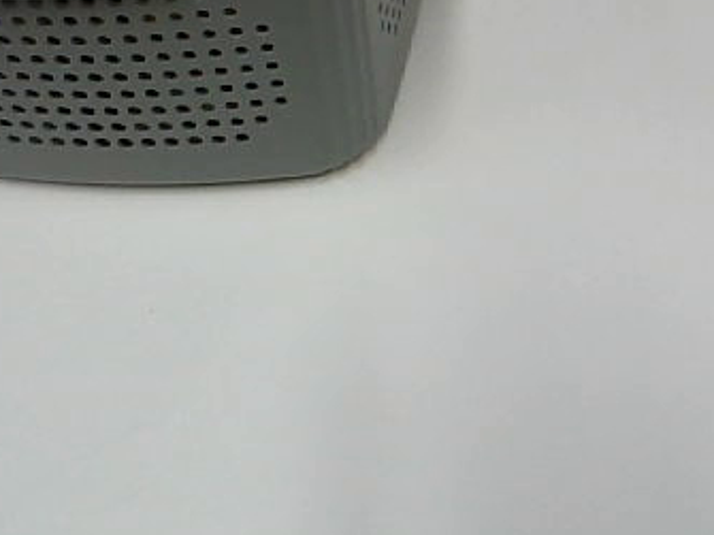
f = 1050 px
Give me the direct distance from the spot at <30, 482> to the spot at <629, 469>.
a. 1.7 inches
b. 5.2 inches
c. 8.9 inches
d. 3.0 inches
Answer: c
Check if the spot at <629, 469> is closer to camera than the spot at <143, 205>.
a. No
b. Yes
Answer: b
Find the depth of the spot at <595, 56>.
a. 2.8 inches
b. 20.0 inches
c. 10.3 inches
d. 5.3 inches
Answer: b
